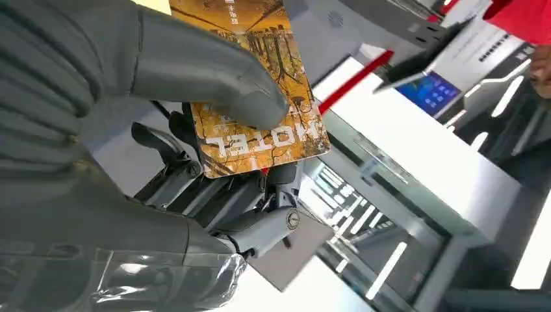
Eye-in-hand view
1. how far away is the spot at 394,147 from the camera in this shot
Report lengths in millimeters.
roughly 3296 mm
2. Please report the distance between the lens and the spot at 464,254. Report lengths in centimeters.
roughly 331.1 cm
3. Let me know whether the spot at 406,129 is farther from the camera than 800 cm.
no
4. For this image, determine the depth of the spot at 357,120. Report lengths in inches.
roughly 133.0 in
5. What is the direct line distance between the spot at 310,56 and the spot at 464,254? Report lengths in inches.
roughly 115.0 in
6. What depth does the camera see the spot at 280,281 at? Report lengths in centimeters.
roughly 100.2 cm
